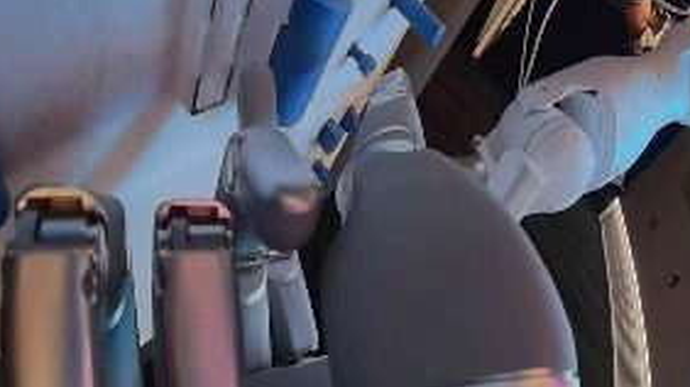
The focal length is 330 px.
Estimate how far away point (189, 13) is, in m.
0.11
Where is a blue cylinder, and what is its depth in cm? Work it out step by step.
Position in the image: (316, 13)
Edge pixels: (278, 40), (325, 61)
Apparent size = √((325 − 278)² + (61 − 40)²) = 51 px
Physical size ≈ 2.1 cm
Depth = focal length × physical size / apparent size = 330 × 2.1 / 51 = 13.6 cm
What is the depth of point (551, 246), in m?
1.73
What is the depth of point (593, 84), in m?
0.28
